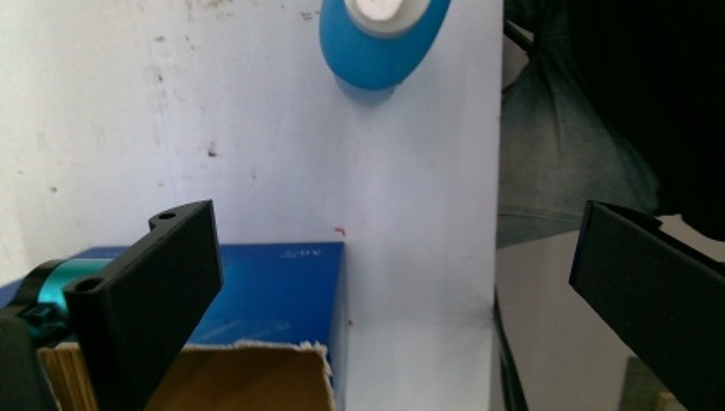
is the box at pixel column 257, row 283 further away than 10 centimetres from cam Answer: yes
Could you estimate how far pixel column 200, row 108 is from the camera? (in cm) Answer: 32.8 centimetres
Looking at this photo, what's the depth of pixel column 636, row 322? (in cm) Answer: 8.0 centimetres
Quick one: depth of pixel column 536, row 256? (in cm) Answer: 105.9 centimetres
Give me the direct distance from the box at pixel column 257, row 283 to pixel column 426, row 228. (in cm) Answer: 16.5 centimetres
